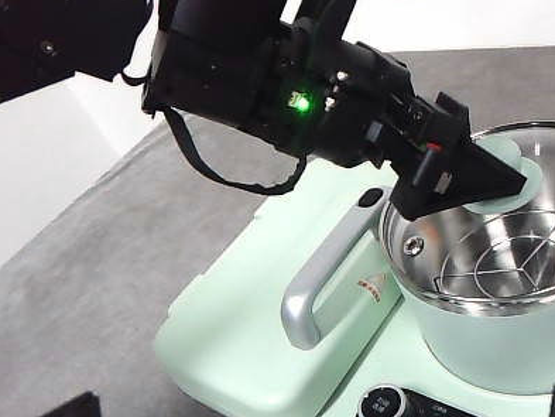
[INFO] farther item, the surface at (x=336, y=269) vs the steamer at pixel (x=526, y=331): surface at (x=336, y=269)
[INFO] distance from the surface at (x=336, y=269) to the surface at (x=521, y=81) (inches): 16.5
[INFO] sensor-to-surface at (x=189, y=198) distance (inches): 33.3
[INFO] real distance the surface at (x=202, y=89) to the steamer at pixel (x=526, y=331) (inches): 8.3
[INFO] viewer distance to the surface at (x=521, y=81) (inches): 28.7
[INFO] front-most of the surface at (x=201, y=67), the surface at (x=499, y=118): surface at (x=201, y=67)
